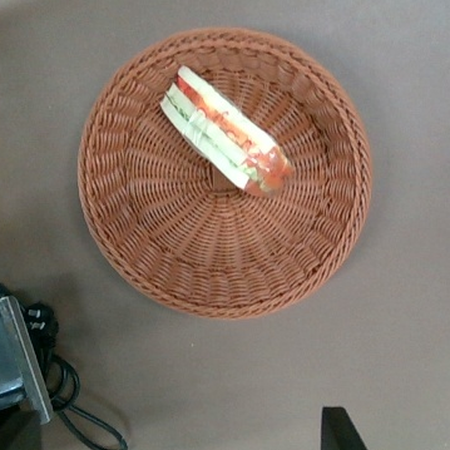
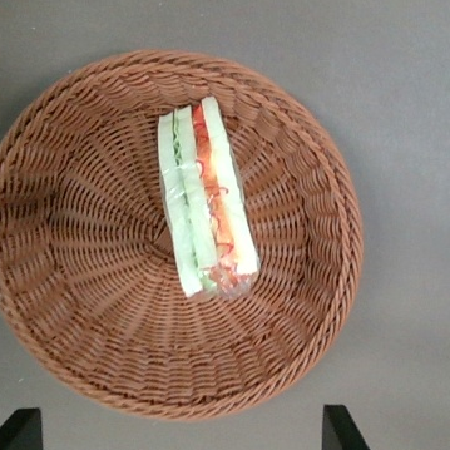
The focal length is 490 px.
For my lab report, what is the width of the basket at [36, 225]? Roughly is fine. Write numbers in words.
Twenty-nine centimetres
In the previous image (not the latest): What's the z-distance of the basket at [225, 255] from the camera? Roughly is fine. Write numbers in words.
Fifty-five centimetres
